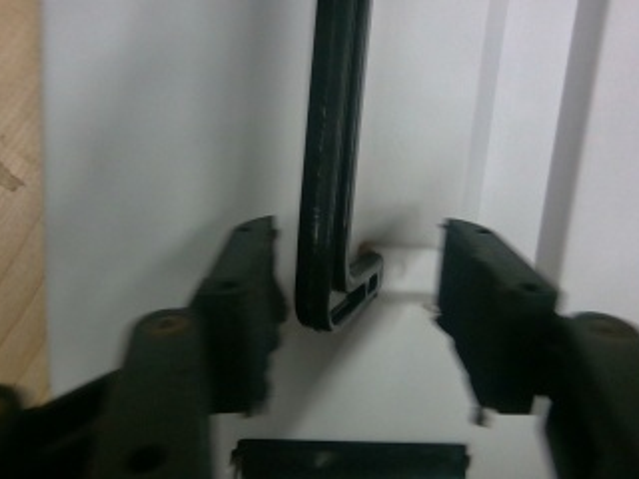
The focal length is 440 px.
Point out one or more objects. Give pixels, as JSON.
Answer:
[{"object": "handle", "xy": [330, 200]}]

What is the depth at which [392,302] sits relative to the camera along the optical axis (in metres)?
0.124

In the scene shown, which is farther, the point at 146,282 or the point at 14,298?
the point at 14,298

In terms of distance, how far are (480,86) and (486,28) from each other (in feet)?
0.050

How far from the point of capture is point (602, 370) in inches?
2.34

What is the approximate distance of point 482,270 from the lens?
0.263 feet

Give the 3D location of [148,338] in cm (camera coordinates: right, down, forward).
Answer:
(-2.7, 1.6, 6.9)

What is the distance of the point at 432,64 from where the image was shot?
0.384ft

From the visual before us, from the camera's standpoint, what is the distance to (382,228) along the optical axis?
0.400 feet

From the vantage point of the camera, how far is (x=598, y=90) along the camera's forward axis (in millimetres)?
120

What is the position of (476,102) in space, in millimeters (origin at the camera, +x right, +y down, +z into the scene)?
(43, -38, 120)

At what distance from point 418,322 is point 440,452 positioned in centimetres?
4.1

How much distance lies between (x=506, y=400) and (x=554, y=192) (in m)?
0.073

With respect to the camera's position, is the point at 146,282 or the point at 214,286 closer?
the point at 214,286

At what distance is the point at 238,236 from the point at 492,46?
0.087m

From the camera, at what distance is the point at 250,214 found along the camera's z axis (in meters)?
0.120

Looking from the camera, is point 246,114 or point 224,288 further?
point 246,114

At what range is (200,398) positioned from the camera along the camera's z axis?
5.8 centimetres
